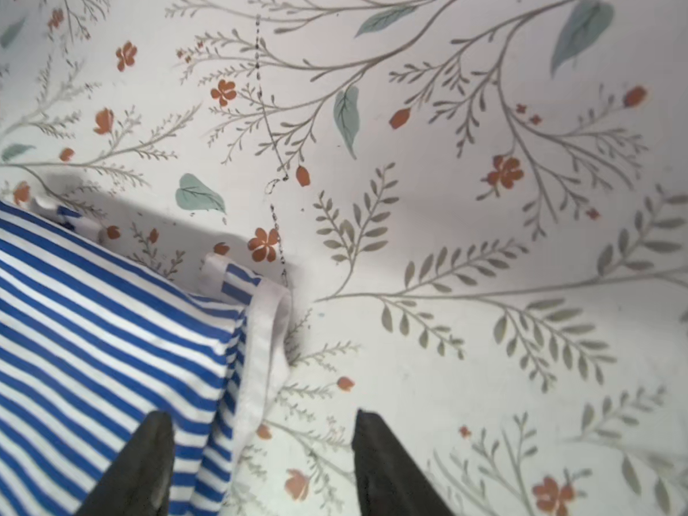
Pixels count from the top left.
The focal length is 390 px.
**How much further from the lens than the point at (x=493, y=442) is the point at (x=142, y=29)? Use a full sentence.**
The depth of the point at (x=142, y=29) exceeds that of the point at (x=493, y=442) by 31 mm.

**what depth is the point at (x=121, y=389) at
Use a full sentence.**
Measured from the camera, the point at (x=121, y=389) is 166 mm away.

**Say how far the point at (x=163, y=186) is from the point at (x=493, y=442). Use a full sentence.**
The actual distance between the point at (x=163, y=186) and the point at (x=493, y=442) is close to 187 mm.

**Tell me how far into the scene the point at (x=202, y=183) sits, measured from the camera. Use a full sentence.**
The distance between the lens and the point at (x=202, y=183) is 193 mm.

